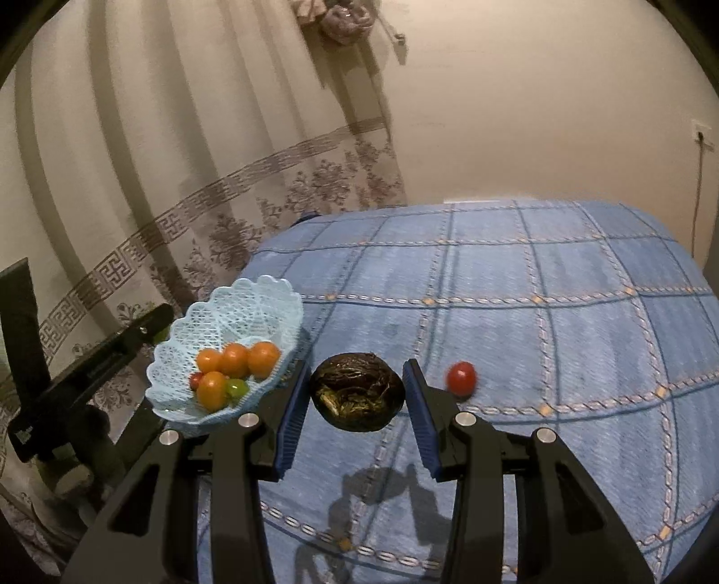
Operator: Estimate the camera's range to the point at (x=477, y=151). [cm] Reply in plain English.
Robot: The camera is separated from the point at (x=477, y=151) by 91.1cm.
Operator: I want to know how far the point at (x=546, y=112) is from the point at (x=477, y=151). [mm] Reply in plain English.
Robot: Straight-line distance, the point at (x=546, y=112) to the point at (x=477, y=151): 348mm.
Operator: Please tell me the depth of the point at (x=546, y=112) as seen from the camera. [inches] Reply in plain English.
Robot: From where the picture was taken, the point at (x=546, y=112) is about 26.5in away.
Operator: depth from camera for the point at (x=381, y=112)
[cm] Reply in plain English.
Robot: The estimated depth of the point at (x=381, y=112) from the camera is 94.8cm.
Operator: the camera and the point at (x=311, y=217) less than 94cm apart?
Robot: yes
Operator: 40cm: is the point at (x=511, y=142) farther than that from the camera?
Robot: yes
